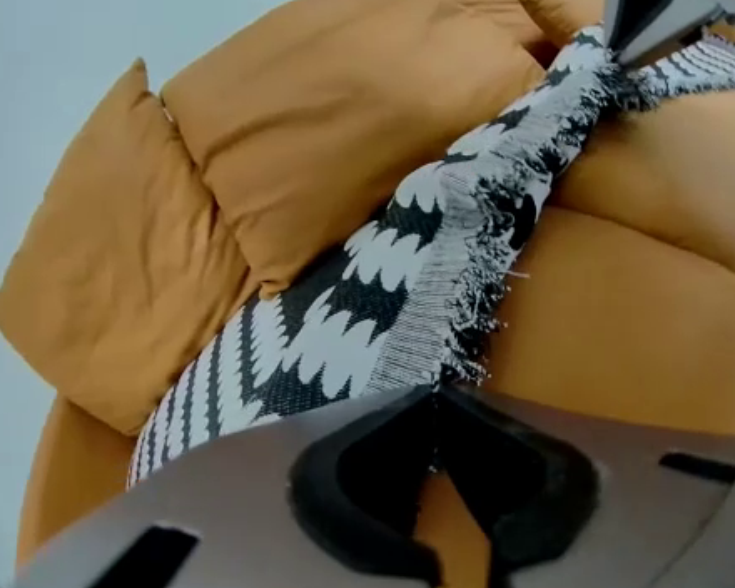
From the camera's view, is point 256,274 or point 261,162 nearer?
point 261,162

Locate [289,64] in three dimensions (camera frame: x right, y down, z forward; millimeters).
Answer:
(-100, -243, 214)

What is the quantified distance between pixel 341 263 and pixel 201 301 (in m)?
0.220

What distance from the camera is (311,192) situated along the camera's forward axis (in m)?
0.240

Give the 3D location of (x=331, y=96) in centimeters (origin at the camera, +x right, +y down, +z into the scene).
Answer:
(-4.6, -19.7, 21.5)

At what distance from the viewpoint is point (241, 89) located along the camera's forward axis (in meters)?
0.225

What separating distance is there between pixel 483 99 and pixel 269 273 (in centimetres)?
31.1

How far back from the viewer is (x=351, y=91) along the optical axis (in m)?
0.212

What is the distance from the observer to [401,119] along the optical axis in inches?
8.57

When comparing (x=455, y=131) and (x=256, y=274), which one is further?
(x=256, y=274)

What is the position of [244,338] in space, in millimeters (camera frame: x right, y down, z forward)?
(-137, 50, 282)

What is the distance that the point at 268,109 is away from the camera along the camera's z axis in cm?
22.5

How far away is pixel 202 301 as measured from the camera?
12.95 inches

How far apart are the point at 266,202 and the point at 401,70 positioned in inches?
7.82

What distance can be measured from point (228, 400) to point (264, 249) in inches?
6.04

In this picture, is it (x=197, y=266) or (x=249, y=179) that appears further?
(x=197, y=266)

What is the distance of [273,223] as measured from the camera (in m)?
0.254

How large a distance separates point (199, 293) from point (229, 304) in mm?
43

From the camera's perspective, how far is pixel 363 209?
0.829 ft

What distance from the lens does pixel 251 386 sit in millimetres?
217

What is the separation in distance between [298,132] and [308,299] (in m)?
0.165
